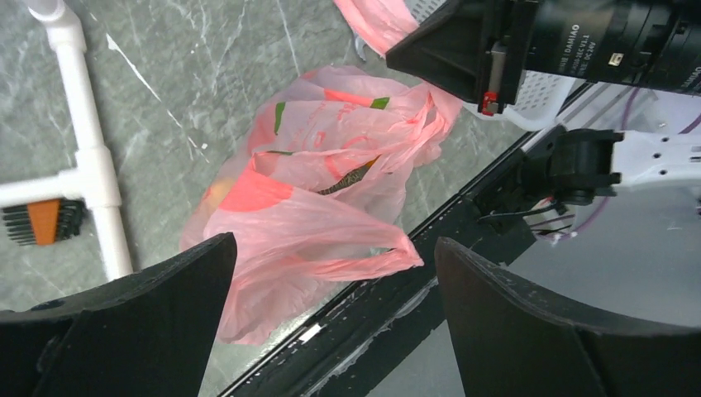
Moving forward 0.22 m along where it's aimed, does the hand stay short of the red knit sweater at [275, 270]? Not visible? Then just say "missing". missing
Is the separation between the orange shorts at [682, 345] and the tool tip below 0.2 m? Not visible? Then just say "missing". missing
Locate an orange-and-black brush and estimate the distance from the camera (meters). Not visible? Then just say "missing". [41, 222], 0.391 m
